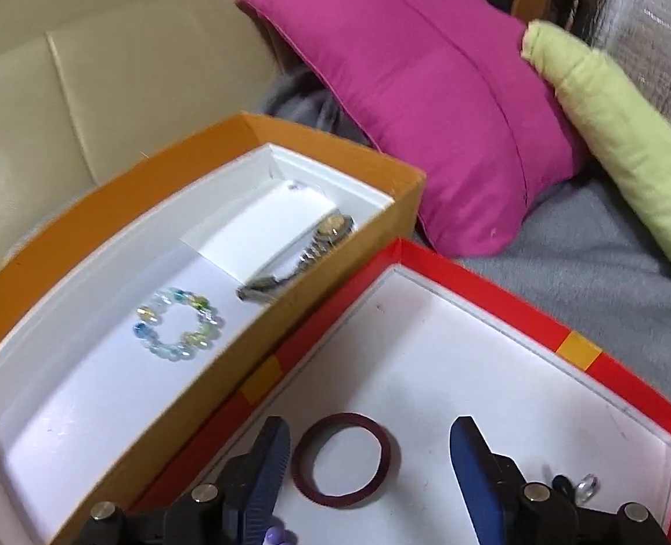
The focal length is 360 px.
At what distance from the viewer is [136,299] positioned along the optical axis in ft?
0.716

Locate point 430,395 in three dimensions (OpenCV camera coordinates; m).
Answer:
(0.051, 0.065, 0.178)

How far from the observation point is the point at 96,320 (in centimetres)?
20.5

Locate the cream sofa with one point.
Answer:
(20, 127)

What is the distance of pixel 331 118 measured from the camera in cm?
35.0

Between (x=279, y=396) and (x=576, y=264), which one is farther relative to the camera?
(x=576, y=264)

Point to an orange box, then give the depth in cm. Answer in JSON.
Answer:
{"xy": [78, 226], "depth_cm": 21.8}

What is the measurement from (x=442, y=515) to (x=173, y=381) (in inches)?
6.26

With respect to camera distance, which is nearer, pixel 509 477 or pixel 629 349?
pixel 509 477

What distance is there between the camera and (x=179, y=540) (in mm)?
52

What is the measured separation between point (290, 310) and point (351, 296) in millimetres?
52

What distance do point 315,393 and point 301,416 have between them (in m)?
0.015

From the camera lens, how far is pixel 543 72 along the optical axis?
0.921 ft

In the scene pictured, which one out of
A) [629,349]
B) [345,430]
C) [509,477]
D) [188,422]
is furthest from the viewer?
[629,349]

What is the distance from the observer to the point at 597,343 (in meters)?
0.210

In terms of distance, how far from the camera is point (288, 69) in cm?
37.3

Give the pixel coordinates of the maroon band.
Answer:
[346,461]

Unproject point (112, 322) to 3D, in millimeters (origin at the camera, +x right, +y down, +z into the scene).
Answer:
(-151, 27, 205)

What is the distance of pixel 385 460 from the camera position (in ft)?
0.499

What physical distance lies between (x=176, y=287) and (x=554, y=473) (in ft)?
0.851
